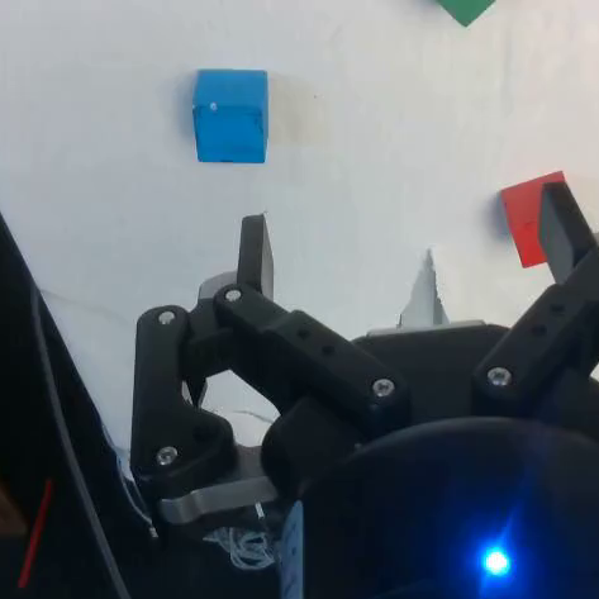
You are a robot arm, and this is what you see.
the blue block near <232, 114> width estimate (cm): 5
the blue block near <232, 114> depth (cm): 54
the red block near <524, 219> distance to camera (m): 0.62
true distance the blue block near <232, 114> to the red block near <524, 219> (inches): 10
